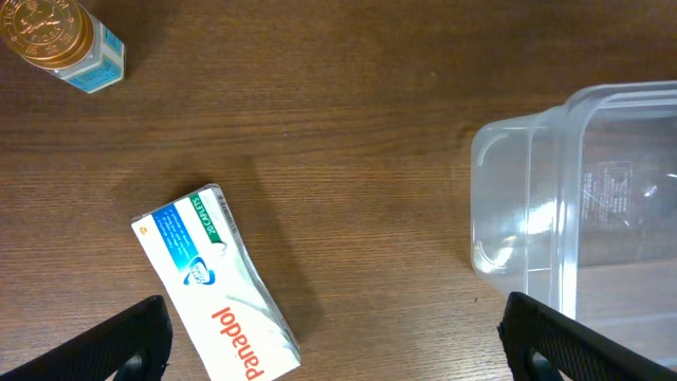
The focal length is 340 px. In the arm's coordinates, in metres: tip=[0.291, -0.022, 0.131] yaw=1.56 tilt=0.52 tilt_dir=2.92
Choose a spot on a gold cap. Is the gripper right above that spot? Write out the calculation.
Gold cap: pixel (46, 26)
Where the gripper would land: (313, 251)
Error right in the picture ≈ -0.138 m
Error up in the picture ≈ 0.118 m
Picture right, in the arm's axes = (cos(yaw), sin(yaw)) = (cos(1.56), sin(1.56)) = (0.011, 1.000)
Picture up, in the arm's axes = (-sin(yaw), cos(yaw)) = (-1.000, 0.011)
Move = error right × picture right + error up × picture up = -0.138 × (0.011, 1.000) + 0.118 × (-1.000, 0.011) = (-0.120, -0.137) m
New position = tip + move = (0.291, -0.022) + (-0.120, -0.137) = (0.171, -0.159) m
Length of the move = √((-0.120)² + (-0.137)²) = 0.182 m
Lined up (within 0.02 m)? 0.182 ≥ 0.02, so no
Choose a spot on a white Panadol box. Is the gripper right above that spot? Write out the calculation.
White Panadol box: pixel (186, 232)
Where the gripper would land: (313, 251)
Error right in the picture ≈ -0.072 m
Error up in the picture ≈ 0.015 m
Picture right, in the arm's axes = (cos(yaw), sin(yaw)) = (cos(1.56), sin(1.56)) = (0.011, 1.000)
Picture up, in the arm's axes = (-sin(yaw), cos(yaw)) = (-1.000, 0.011)
Move = error right × picture right + error up × picture up = -0.072 × (0.011, 1.000) + 0.015 × (-1.000, 0.011) = (-0.016, -0.072) m
New position = tip + move = (0.291, -0.022) + (-0.016, -0.072) = (0.275, -0.094) m
Length of the move = √((-0.016)² + (-0.072)²) = 0.074 m
Lined up (within 0.02 m)? 0.074 ≥ 0.02, so no
